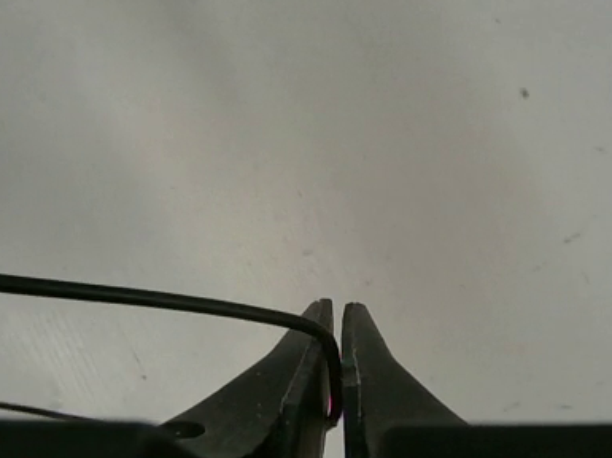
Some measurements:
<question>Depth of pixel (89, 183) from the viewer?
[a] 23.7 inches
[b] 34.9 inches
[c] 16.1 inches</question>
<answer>c</answer>
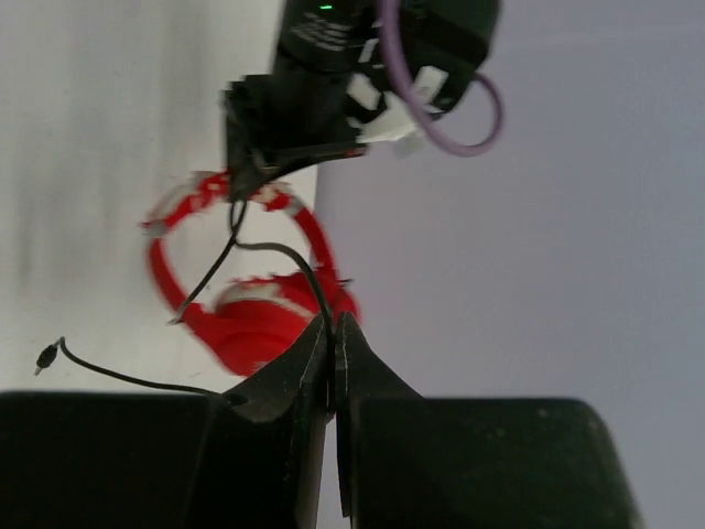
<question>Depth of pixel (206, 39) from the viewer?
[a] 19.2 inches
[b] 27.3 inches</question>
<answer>a</answer>
